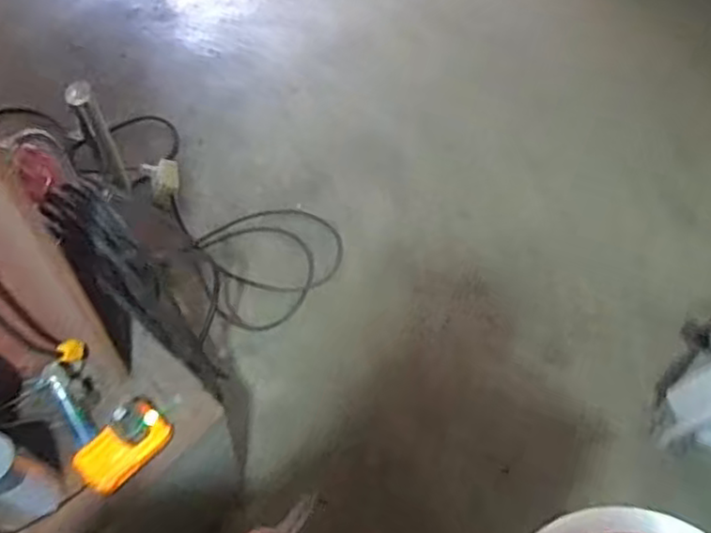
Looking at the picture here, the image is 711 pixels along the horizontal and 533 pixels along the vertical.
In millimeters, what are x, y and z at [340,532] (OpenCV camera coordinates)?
(-37, 576, 1492)

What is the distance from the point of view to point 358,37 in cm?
228.1

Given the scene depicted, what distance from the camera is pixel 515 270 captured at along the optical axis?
185.2 centimetres

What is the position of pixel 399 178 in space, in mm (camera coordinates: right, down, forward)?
(116, -244, 1952)

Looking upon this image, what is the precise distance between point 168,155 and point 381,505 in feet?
3.44

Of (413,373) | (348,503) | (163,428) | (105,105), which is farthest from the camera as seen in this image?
(105,105)

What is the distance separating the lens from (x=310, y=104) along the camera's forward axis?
207.2cm

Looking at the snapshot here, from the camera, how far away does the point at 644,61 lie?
234.4 cm

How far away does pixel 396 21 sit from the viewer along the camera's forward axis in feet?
7.71

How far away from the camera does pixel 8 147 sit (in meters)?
1.17

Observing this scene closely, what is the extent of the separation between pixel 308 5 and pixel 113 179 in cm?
158.5

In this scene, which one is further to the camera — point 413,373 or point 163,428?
point 413,373

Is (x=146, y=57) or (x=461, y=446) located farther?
(x=146, y=57)

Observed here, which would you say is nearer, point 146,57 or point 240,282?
point 240,282

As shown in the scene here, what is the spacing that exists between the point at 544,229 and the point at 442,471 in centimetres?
75.8

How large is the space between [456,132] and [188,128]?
0.79 meters

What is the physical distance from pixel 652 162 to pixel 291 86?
3.568 feet

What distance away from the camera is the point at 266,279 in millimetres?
1735

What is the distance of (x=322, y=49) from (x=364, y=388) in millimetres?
1156

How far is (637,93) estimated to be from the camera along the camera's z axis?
2.29 m

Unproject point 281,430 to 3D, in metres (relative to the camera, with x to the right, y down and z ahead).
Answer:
(-0.173, 0.373, 1.563)

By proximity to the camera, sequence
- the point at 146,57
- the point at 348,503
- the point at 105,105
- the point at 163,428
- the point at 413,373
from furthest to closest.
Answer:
the point at 146,57
the point at 105,105
the point at 413,373
the point at 348,503
the point at 163,428

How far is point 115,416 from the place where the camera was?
93.9 centimetres
